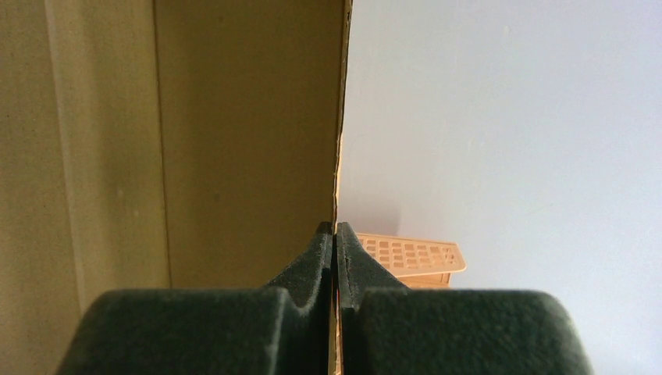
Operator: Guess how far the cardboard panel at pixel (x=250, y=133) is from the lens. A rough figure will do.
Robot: 7 in.
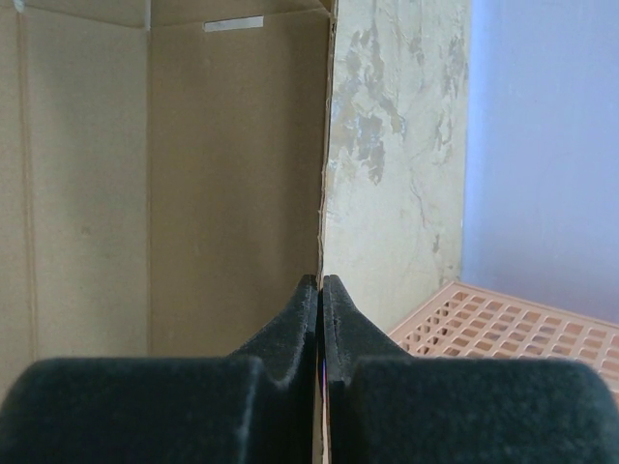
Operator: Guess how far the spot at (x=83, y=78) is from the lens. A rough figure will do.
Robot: 8 in.
